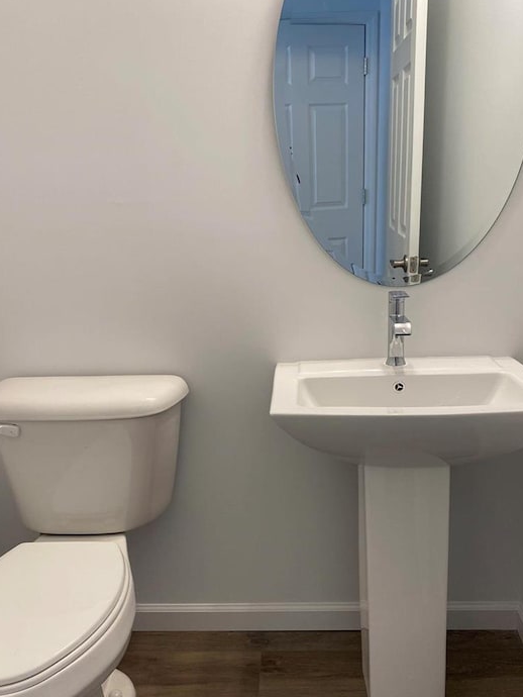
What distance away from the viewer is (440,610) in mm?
1583

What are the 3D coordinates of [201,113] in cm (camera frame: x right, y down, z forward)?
(-14, -54, 164)

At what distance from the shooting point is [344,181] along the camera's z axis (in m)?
1.65

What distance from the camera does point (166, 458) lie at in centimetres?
171

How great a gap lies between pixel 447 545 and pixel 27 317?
1152mm

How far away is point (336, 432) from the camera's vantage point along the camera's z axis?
53.5 inches

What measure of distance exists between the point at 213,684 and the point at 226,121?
4.53 ft

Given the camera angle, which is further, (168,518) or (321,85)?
(168,518)

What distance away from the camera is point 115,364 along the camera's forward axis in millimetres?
1792

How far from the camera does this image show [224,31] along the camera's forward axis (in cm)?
160

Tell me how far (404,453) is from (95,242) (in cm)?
89

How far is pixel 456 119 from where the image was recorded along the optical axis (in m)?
1.63

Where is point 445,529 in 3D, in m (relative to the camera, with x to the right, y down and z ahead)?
(0.41, 0.41, 1.55)

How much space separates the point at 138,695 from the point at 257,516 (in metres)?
0.53

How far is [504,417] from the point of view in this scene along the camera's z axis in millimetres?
1307

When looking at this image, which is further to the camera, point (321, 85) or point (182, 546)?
point (182, 546)

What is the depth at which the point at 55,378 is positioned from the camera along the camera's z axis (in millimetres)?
1766

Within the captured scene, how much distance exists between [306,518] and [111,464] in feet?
1.85

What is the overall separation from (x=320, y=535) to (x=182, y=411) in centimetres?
51

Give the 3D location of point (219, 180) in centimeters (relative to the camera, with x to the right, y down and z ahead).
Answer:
(-10, -40, 167)
